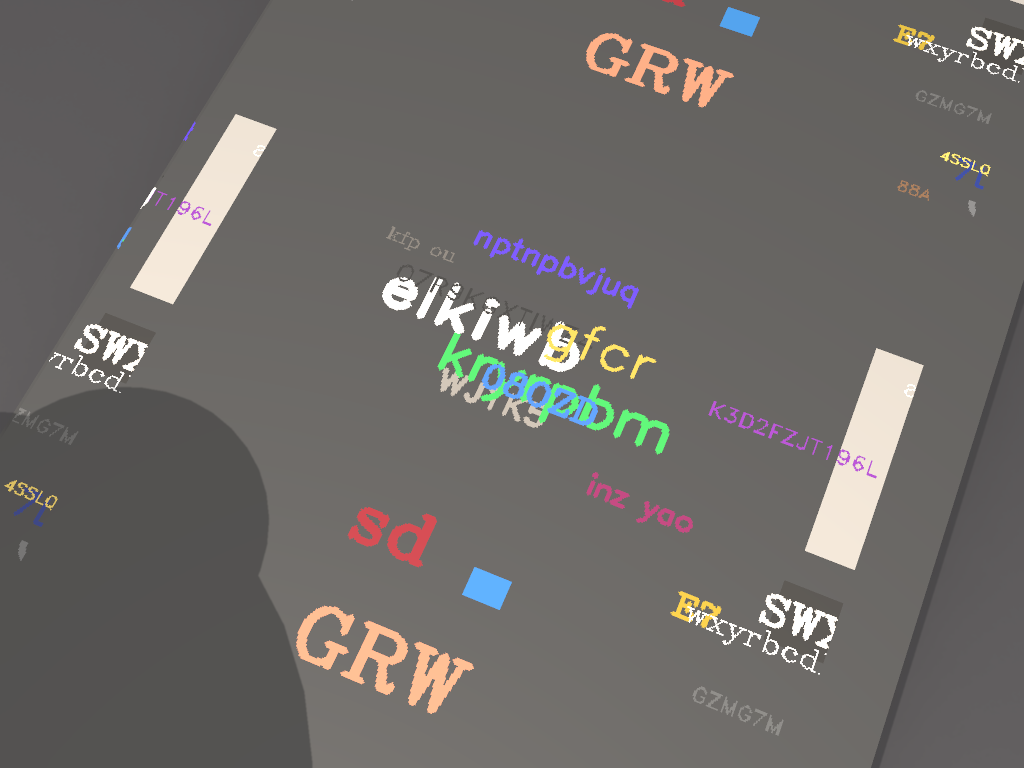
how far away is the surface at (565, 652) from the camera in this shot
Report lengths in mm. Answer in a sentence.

The camera is 230 millimetres from the surface at (565, 652).

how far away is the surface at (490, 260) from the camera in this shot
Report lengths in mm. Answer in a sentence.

The camera is 259 millimetres from the surface at (490, 260).

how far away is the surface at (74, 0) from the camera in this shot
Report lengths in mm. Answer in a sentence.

The camera is 297 millimetres from the surface at (74, 0).

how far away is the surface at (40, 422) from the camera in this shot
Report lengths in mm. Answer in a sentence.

The camera is 245 millimetres from the surface at (40, 422).

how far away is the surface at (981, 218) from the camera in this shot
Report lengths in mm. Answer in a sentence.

The camera is 264 millimetres from the surface at (981, 218).

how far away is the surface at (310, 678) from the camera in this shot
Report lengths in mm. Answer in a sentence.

The camera is 227 millimetres from the surface at (310, 678).

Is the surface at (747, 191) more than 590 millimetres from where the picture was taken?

Nope.

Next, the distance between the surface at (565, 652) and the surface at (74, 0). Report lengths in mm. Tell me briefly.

About 162 millimetres.

